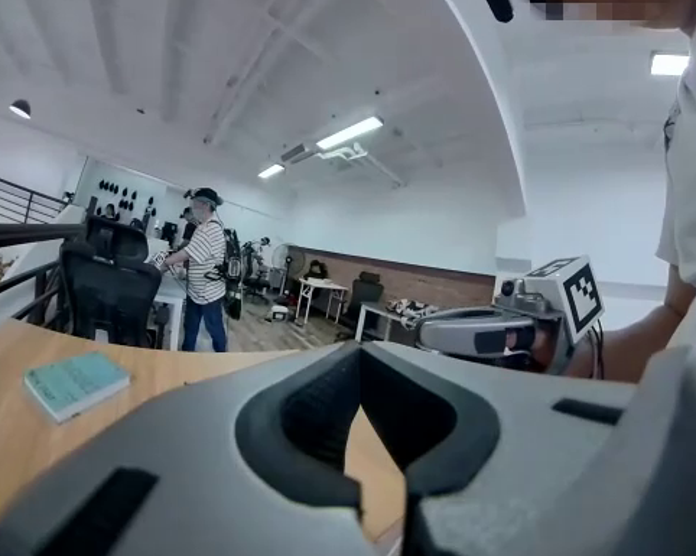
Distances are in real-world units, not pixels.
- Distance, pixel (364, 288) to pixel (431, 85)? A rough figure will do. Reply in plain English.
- I'd say 10 ft.
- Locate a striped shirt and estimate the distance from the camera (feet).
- (199, 283), 5 ft
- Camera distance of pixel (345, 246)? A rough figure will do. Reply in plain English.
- The depth is 14 ft.
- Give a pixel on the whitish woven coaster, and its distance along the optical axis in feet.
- I don't see any whitish woven coaster in this image.
